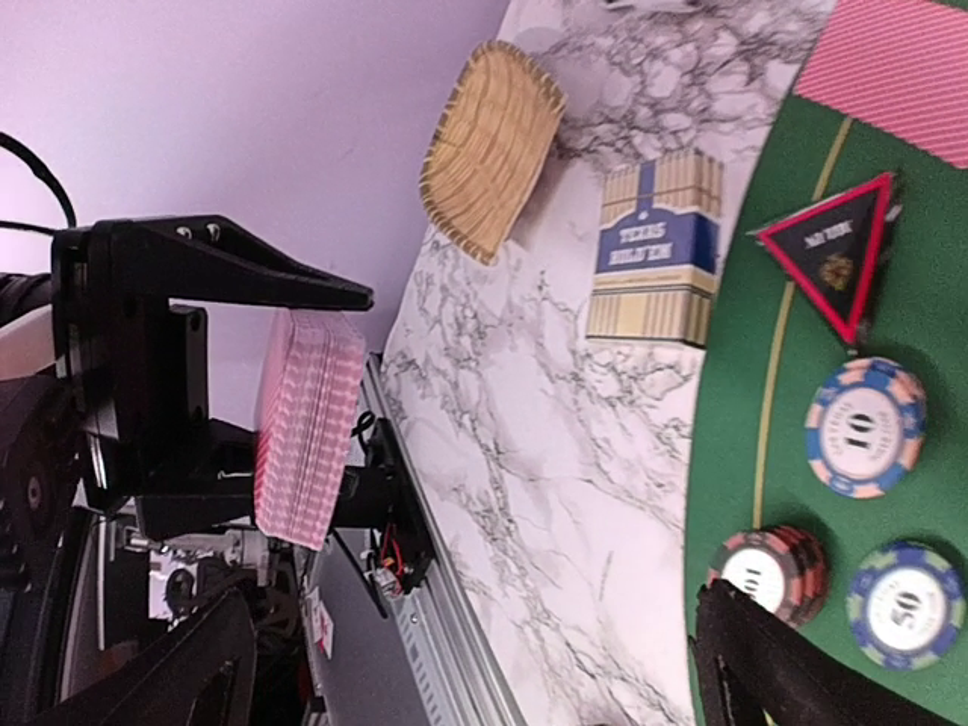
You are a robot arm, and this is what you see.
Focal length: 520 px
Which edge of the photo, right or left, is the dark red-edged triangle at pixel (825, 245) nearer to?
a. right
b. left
a
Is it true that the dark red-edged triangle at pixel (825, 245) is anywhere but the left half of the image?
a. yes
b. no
a
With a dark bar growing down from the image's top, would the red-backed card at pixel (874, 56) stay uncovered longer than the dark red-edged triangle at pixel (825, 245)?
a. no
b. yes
a
